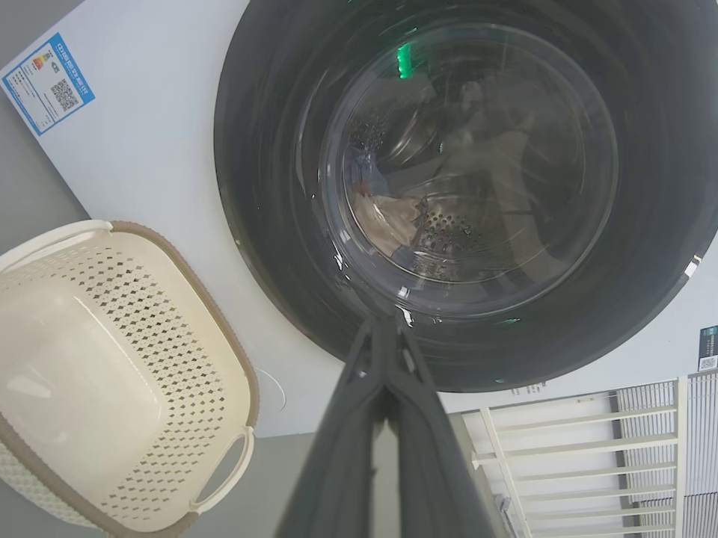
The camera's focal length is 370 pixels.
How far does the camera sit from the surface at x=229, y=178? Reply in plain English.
The distance from the camera to the surface at x=229, y=178 is 38.7 cm.

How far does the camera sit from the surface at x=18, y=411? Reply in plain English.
The distance from the camera to the surface at x=18, y=411 is 38.6 cm.

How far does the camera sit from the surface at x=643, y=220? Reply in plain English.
The distance from the camera to the surface at x=643, y=220 is 32.3 cm.

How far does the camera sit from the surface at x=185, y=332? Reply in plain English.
The distance from the camera to the surface at x=185, y=332 is 49.3 cm.

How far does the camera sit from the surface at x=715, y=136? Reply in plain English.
The distance from the camera to the surface at x=715, y=136 is 26.8 cm.

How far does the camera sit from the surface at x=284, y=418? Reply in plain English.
The distance from the camera to the surface at x=284, y=418 is 58.8 cm.

